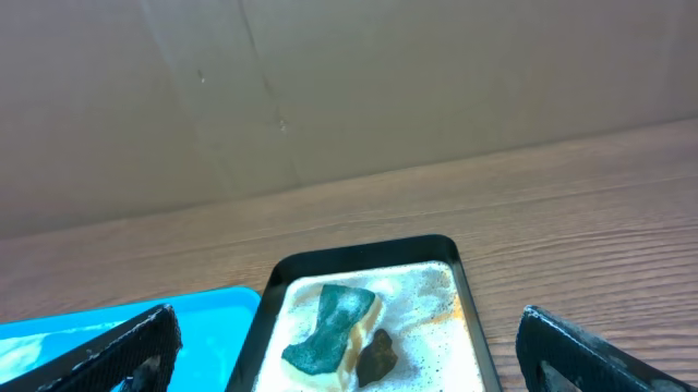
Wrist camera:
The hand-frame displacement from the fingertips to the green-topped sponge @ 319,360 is 0.8 inches to the left, 6.0 inches down and 4.6 inches forward.
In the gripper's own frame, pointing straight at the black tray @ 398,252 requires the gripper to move down.
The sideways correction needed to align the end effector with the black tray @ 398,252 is 2.1 inches to the right.
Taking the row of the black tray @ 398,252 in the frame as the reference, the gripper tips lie below it.
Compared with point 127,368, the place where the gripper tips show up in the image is higher.
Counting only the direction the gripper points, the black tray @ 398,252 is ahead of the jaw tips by 9.4 inches.
